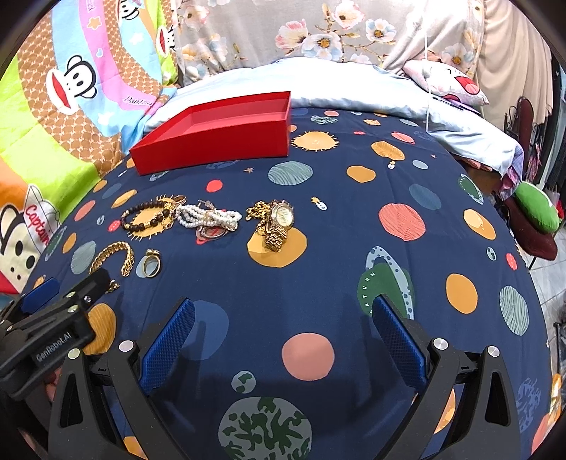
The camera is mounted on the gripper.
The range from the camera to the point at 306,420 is 8.7 cm.
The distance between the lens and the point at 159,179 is 26.8 cm.
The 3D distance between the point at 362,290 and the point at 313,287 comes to 3.3 cm.
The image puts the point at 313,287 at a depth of 14.4 cm.
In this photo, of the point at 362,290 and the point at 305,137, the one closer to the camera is the point at 362,290.
